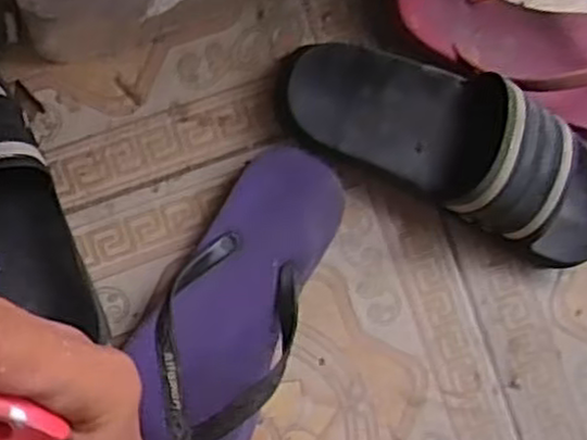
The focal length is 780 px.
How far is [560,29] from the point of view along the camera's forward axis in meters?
0.644

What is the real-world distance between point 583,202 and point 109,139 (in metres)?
0.348

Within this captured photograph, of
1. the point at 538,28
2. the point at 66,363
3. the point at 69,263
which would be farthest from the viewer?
the point at 538,28

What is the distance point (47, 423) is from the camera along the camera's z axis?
207 millimetres

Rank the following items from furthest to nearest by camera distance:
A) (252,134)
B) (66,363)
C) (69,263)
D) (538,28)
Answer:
(538,28), (252,134), (69,263), (66,363)

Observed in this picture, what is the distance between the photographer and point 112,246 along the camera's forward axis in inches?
21.55

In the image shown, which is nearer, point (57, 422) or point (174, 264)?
point (57, 422)

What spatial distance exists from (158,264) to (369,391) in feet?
0.597

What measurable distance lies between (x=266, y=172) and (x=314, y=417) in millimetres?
182

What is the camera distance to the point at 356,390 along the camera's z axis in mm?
576

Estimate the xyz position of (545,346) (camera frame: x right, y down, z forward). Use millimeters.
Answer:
(192, 98, 610)

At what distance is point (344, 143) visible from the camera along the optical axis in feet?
1.884

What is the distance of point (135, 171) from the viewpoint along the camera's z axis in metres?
0.559

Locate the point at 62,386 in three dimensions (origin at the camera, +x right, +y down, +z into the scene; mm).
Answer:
(-63, 45, 206)

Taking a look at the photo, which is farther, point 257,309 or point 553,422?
point 553,422

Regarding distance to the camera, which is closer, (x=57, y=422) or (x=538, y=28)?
(x=57, y=422)

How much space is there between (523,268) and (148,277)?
0.286m

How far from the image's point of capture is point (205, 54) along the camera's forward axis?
22.84 inches

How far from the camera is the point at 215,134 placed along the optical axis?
57.5 cm

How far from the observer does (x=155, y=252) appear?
0.550 meters

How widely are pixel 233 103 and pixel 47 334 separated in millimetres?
397

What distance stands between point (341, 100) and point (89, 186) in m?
0.192

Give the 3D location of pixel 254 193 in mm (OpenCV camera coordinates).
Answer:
(-28, -18, 558)
